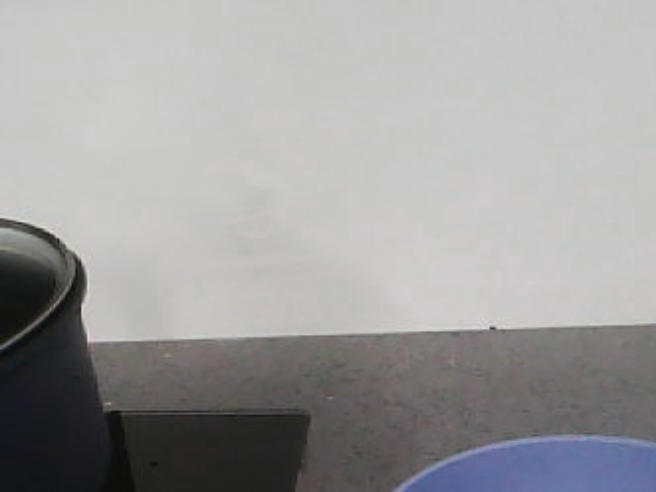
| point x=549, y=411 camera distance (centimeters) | 52.7 |
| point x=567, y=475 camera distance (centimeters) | 36.9 |
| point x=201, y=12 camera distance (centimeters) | 56.3 |
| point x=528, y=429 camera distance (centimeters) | 51.3 |
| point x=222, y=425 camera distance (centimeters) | 53.2 |
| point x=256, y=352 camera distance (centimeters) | 61.6 |
